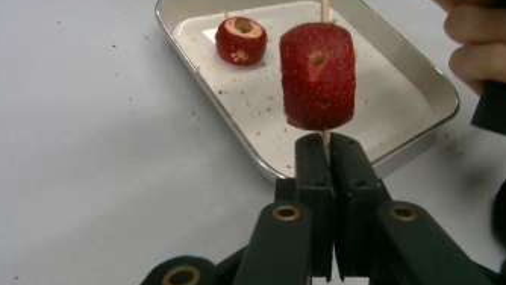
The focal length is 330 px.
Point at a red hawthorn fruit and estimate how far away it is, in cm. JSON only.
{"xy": [315, 44], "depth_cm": 8.1}
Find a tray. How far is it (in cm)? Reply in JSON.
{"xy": [405, 93], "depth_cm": 22.0}
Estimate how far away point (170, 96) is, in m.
0.168
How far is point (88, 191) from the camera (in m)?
0.128
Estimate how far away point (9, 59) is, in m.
0.155
